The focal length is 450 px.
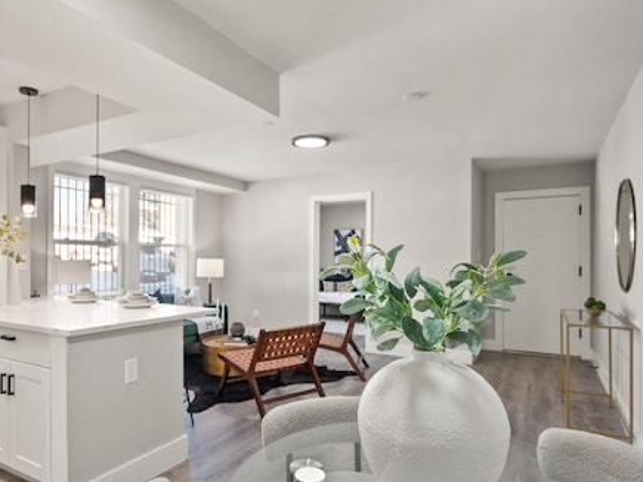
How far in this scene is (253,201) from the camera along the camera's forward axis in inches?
276

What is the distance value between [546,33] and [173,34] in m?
1.93

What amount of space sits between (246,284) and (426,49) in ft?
16.5

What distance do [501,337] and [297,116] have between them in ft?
13.6

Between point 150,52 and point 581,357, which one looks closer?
point 150,52

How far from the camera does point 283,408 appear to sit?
5.37 feet

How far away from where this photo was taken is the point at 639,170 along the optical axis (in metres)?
3.07

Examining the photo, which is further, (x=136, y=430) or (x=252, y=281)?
(x=252, y=281)

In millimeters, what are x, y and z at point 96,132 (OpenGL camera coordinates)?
(-1666, 801, -3180)

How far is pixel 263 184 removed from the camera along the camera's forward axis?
6936 mm

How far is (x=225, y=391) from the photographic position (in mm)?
4012

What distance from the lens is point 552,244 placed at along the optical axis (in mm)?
5901

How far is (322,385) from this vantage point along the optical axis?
444cm

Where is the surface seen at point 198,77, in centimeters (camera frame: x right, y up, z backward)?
(-62, 81, -220)

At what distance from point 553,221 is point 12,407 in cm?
592

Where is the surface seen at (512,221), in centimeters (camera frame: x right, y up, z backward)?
(243, 25, -609)

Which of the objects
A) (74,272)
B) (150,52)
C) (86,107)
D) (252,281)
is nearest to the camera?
(150,52)

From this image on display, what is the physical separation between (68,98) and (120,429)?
7.78ft

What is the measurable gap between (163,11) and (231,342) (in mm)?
3400

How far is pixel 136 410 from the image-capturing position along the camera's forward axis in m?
2.34

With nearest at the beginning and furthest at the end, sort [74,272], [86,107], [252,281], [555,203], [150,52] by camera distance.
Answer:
[150,52]
[86,107]
[74,272]
[555,203]
[252,281]

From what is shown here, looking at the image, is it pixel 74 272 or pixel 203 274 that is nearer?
pixel 74 272

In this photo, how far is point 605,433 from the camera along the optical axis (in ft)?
10.8
